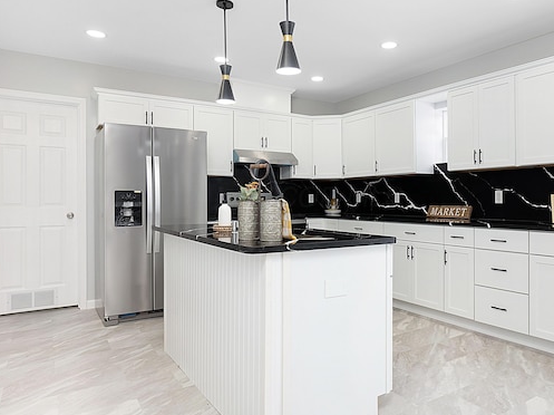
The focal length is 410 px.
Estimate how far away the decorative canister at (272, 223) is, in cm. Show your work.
Edges: (270, 199), (271, 242)
True size ≈ 22.4 cm
Size in pixels = √((271 - 270)² + (242 - 199)²) = 43 px
Depth = focal length · true size / size in pixels = 410 · 22.4 / 43 = 213.6 cm
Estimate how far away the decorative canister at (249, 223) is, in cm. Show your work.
Edges: (248, 199), (248, 241)
True size ≈ 22.7 cm
Size in pixels = 241 - 199 = 42 px
Depth = focal length · true size / size in pixels = 410 · 22.7 / 42 = 221.6 cm
